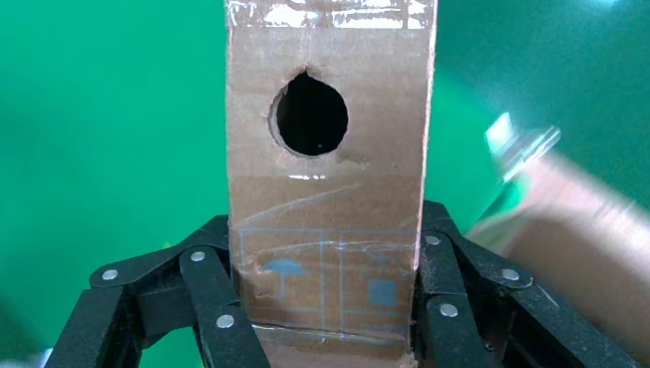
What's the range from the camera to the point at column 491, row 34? ~22.3 inches
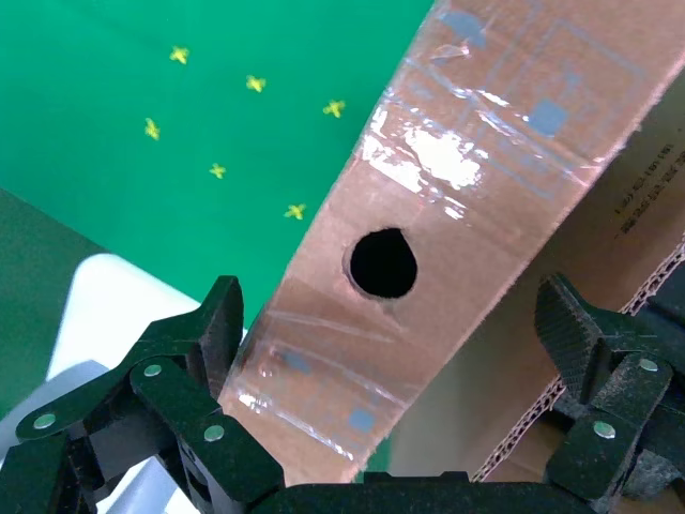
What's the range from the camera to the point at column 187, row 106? ~14.9 inches
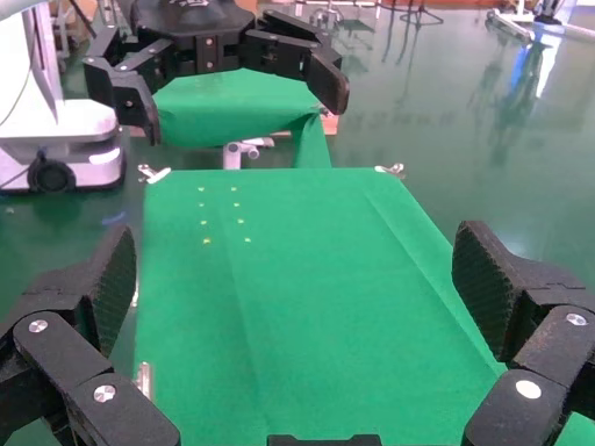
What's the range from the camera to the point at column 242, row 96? ~65.9 inches
